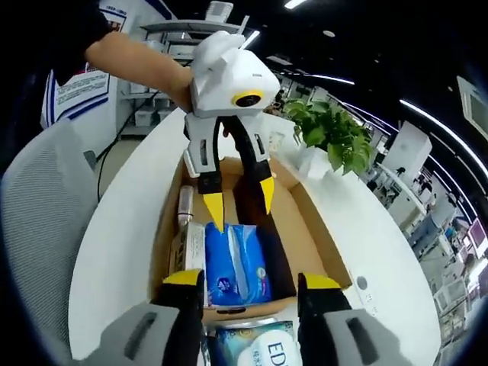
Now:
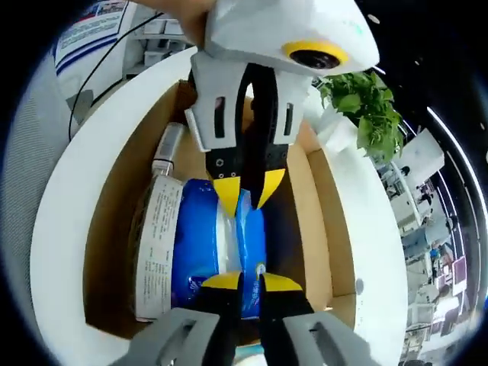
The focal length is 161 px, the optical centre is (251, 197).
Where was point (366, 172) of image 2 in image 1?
[351, 188]
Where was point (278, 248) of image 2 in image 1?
[272, 256]
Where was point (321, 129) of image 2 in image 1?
[300, 164]
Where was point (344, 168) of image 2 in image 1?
[329, 191]
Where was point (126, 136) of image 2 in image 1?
[148, 199]
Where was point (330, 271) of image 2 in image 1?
[326, 273]
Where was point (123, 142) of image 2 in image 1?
[147, 203]
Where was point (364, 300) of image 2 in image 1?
[372, 294]
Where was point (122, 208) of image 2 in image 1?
[165, 246]
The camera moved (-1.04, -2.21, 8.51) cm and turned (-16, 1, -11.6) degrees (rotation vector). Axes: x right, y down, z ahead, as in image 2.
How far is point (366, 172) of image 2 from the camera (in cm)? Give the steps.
Same point in image 1: (351, 188)
Lens distortion: too large to triangulate
Depth ≈ 59.8 cm
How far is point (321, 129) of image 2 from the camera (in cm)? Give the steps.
Same point in image 1: (300, 164)
Lens distortion: too large to triangulate
Depth ≈ 46.9 cm
